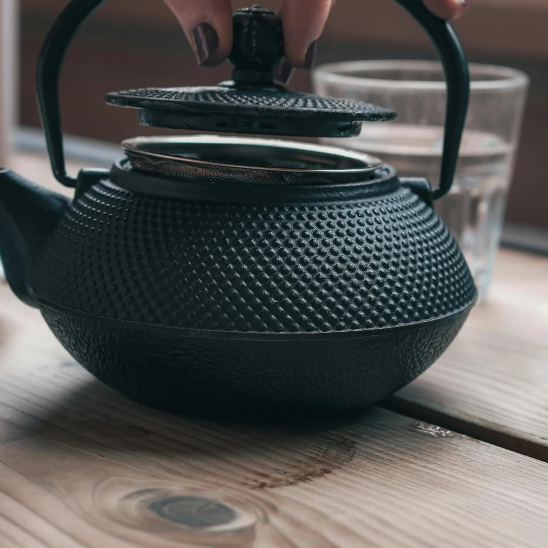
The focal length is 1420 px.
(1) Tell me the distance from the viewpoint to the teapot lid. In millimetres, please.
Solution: It's about 434 mm away.
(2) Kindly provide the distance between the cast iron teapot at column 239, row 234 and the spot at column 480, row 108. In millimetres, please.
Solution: My estimate is 230 mm.
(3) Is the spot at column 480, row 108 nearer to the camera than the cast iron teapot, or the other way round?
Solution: The nearer one is the cast iron teapot.
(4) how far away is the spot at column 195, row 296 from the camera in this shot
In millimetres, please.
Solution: Around 416 mm.
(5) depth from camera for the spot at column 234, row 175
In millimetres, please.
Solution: It's roughly 437 mm from the lens.
